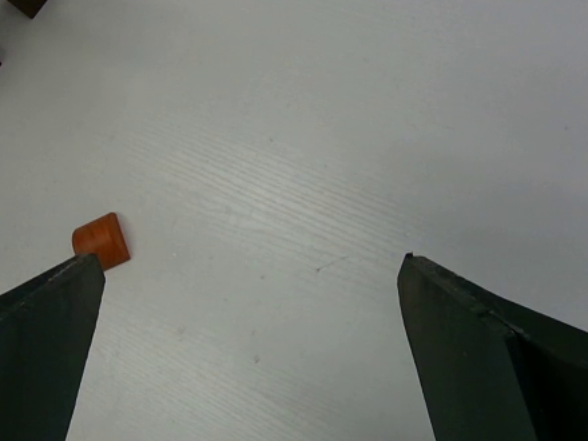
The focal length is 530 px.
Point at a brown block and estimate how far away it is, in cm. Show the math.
Location: (100, 235)
Edge pixels: (91, 222), (110, 268)
Size in the image = √((110 − 91)² + (268 − 222)²) = 50 px
Physical size ≈ 3.4 cm
Depth = focal length × physical size / size in the image = 530 × 3.4 / 50 = 36.0 cm
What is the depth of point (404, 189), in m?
0.33
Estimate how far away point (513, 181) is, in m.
0.31
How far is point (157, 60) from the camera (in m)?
0.38
